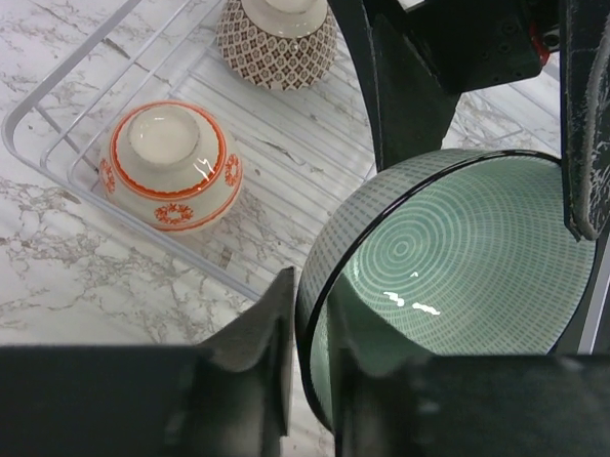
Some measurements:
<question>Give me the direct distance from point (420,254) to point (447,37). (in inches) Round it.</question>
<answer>4 inches</answer>
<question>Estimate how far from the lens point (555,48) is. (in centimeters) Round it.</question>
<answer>16 centimeters</answer>
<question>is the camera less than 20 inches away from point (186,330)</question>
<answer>Yep</answer>
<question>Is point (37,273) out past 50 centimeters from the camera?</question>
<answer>Nope</answer>
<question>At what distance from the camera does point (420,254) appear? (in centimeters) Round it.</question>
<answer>17 centimeters</answer>
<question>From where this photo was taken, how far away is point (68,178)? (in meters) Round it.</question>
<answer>0.33 meters</answer>
